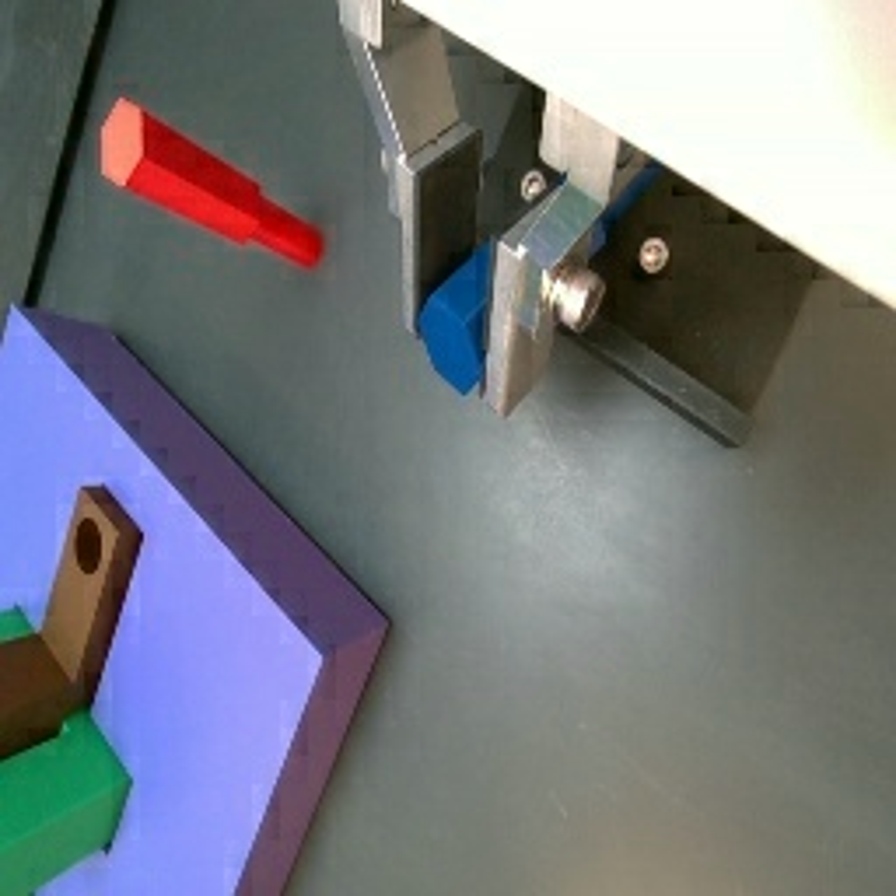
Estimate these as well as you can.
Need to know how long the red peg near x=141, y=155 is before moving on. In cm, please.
~9.6 centimeters.
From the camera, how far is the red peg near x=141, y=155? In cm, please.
~17.6 centimeters.
